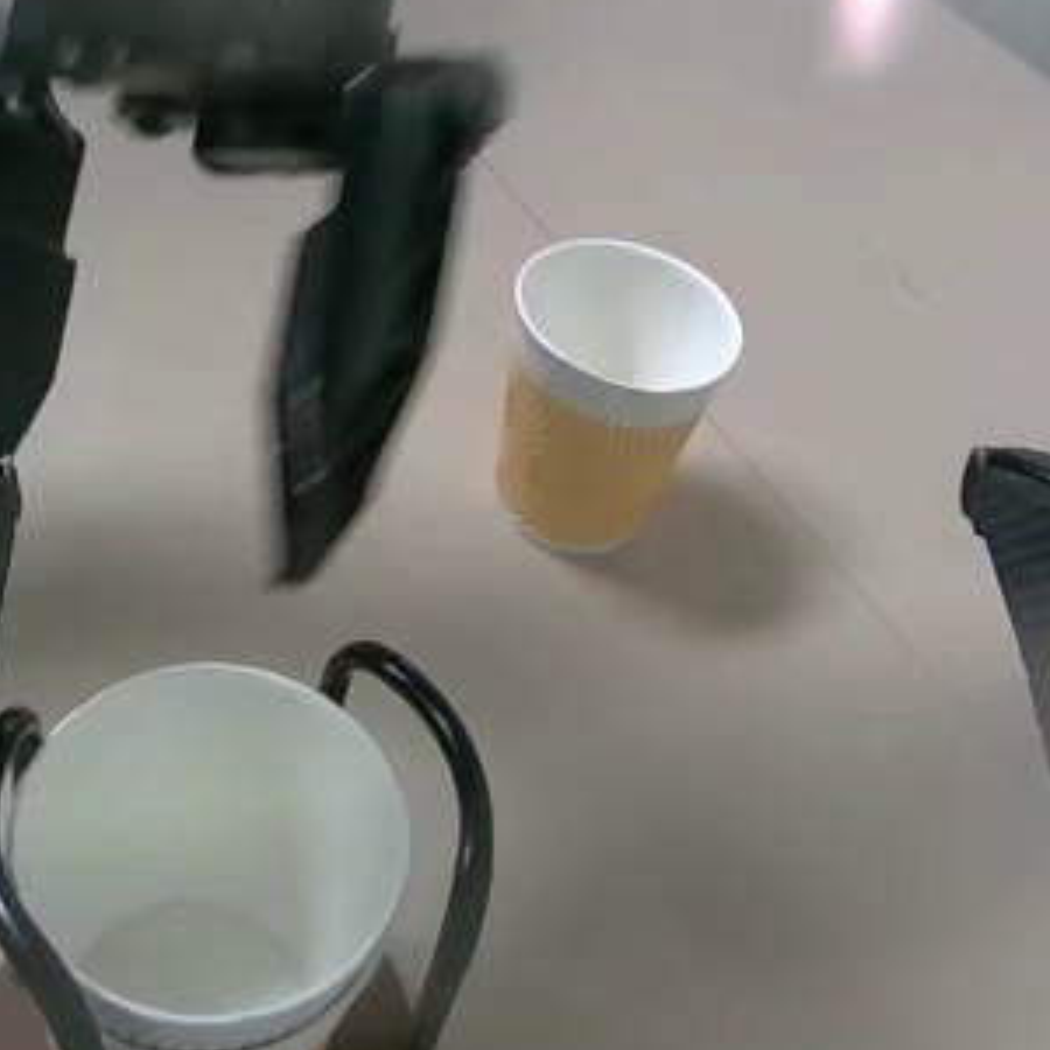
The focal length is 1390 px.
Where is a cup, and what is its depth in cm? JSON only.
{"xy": [628, 337], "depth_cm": 45.2}
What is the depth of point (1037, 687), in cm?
9.2
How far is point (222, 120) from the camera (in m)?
0.221
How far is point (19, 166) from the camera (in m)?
0.237
